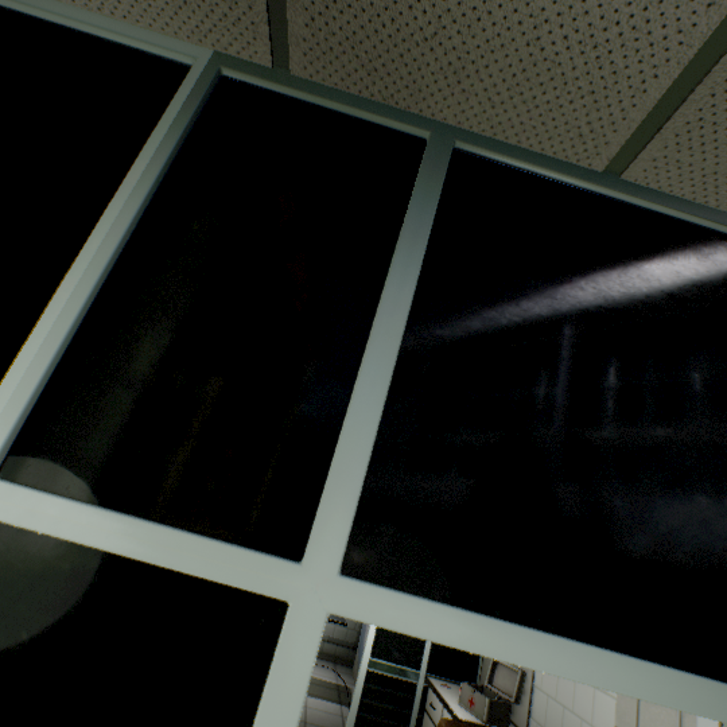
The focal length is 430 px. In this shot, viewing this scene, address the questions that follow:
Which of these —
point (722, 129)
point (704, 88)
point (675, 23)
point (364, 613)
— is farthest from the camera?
point (722, 129)

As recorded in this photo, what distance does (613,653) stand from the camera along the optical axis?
2.66 feet

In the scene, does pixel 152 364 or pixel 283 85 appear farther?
pixel 283 85

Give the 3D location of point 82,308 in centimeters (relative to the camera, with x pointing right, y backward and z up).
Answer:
(-62, -97, 11)

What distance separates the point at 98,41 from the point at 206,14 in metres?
0.35

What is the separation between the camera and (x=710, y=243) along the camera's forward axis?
4.17ft

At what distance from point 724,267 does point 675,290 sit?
0.66 feet

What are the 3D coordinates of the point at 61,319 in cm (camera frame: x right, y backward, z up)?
(-65, -95, 9)

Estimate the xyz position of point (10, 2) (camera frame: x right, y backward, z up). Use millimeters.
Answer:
(-983, -1283, 998)

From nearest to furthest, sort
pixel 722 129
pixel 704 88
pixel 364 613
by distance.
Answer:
1. pixel 364 613
2. pixel 704 88
3. pixel 722 129

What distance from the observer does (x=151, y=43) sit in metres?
1.28

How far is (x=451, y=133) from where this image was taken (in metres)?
1.28

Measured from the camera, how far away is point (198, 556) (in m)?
0.80

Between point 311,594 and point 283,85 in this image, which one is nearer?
point 311,594

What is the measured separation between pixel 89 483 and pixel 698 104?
162 centimetres

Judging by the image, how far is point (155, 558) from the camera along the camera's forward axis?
79 centimetres

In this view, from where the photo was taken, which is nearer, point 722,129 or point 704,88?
point 704,88

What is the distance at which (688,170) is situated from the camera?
1208 mm

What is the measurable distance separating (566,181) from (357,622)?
877 centimetres

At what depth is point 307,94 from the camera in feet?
4.19

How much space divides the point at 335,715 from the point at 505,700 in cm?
275

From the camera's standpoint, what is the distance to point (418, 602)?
31.9 inches

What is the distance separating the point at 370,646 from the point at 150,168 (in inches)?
210
